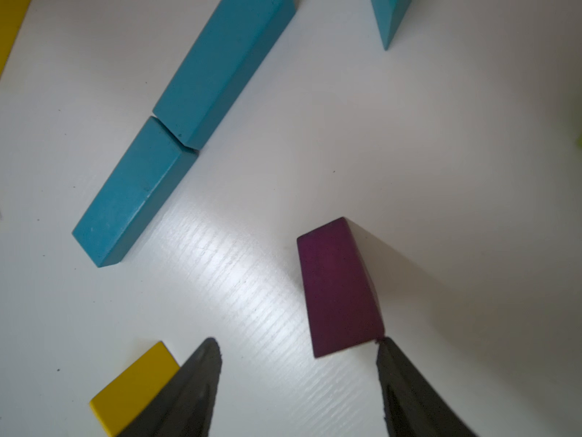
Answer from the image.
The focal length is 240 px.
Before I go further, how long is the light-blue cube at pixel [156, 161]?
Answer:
Roughly 3.5 in.
